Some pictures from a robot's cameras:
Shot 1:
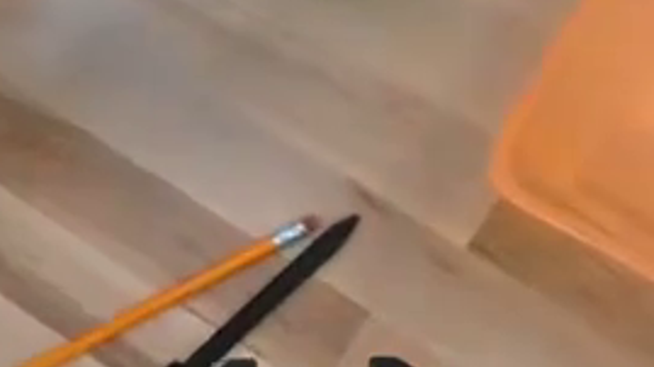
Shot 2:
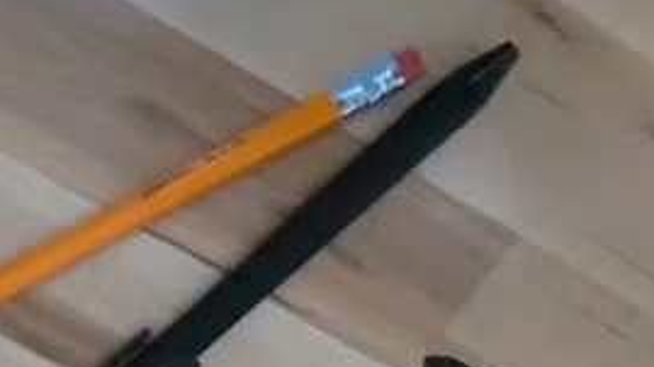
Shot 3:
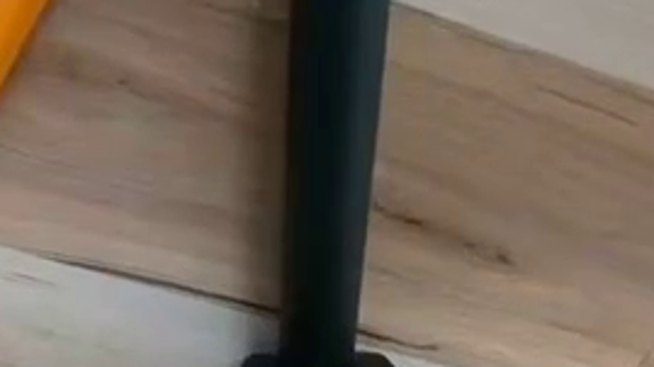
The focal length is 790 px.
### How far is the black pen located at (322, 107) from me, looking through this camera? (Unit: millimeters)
86 millimeters.

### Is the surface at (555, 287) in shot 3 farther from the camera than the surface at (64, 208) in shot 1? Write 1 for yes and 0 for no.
0

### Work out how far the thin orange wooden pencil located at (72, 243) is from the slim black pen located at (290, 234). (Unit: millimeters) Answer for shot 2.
51 millimeters.

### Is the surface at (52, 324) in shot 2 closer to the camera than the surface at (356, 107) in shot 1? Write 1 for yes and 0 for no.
1

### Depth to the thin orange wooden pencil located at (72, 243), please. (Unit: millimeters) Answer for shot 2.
178 millimeters.

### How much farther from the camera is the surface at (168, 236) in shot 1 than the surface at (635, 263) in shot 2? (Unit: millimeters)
172 millimeters.

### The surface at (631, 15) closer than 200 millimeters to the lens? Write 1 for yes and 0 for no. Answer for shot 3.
1

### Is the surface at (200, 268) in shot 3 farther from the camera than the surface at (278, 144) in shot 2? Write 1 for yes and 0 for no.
0

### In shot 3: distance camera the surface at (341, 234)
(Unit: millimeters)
93 millimeters.

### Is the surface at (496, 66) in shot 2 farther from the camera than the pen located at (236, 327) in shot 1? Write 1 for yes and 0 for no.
0

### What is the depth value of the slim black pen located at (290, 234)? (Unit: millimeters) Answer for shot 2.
177 millimeters.

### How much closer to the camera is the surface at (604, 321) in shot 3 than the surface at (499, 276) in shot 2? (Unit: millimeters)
70 millimeters.

